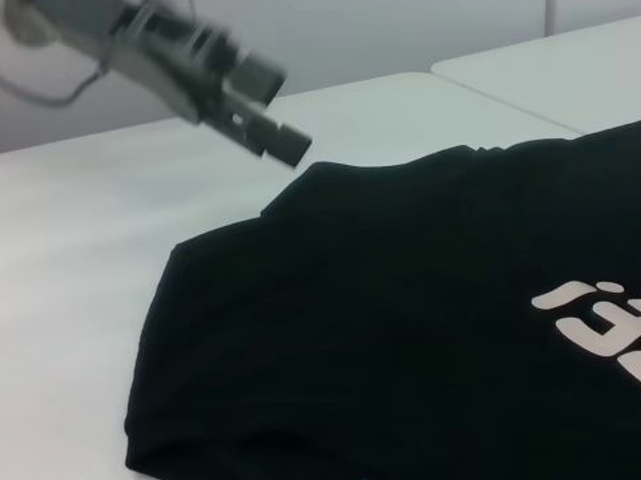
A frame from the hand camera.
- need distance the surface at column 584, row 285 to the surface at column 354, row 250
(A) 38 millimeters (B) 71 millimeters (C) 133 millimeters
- C
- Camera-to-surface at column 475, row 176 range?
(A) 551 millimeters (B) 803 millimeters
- A
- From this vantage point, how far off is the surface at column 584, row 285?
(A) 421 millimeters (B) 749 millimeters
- A
